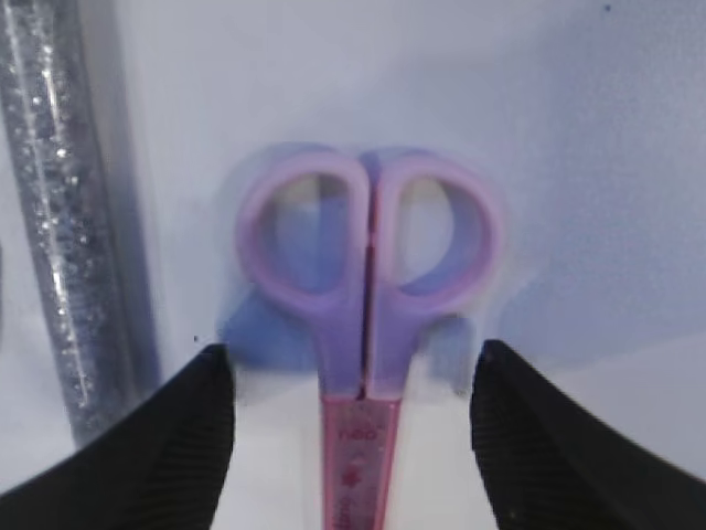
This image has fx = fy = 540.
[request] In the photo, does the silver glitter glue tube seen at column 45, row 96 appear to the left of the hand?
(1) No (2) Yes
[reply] (2) Yes
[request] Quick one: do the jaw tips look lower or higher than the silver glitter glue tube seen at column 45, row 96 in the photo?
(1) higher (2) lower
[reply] (2) lower
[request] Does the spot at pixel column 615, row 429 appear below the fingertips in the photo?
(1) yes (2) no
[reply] (1) yes
